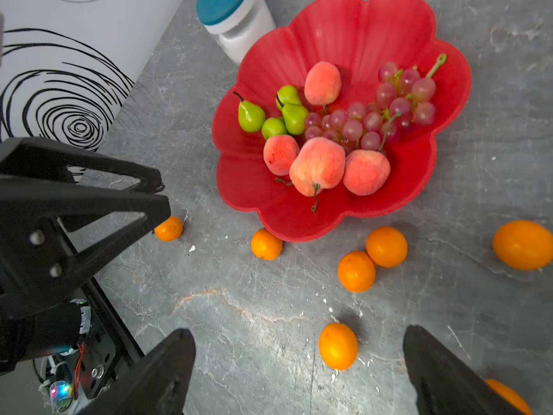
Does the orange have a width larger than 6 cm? No.
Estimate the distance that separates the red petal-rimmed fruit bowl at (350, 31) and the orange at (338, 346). My estimate is 29.6 cm.
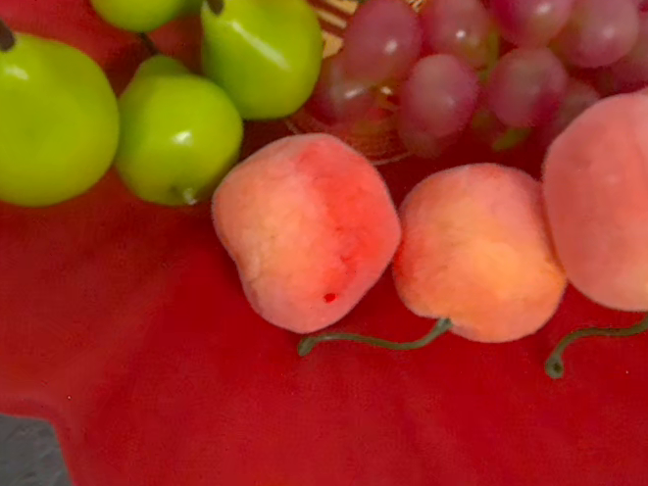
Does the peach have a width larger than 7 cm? No.
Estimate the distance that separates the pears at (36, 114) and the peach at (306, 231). My estimate is 5.6 cm.
